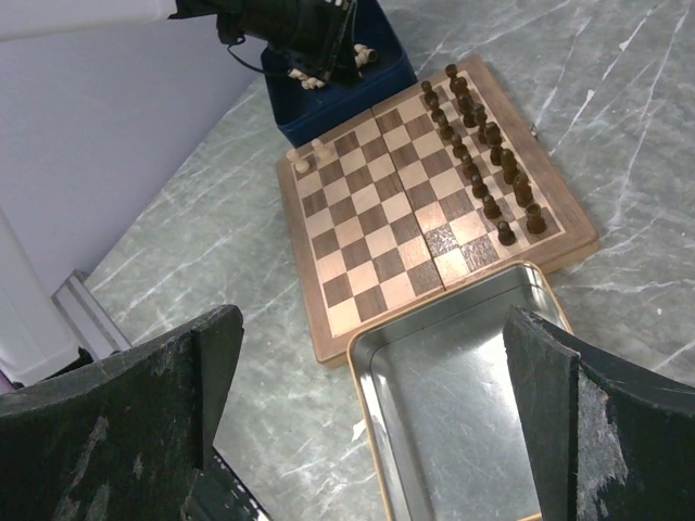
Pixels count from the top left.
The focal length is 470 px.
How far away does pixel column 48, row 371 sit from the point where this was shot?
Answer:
17.3 inches
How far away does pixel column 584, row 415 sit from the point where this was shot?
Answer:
3.3 inches
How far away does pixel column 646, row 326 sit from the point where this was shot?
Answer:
14.4 inches
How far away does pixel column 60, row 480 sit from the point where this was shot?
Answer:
2.9 inches
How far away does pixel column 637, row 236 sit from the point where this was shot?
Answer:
15.7 inches
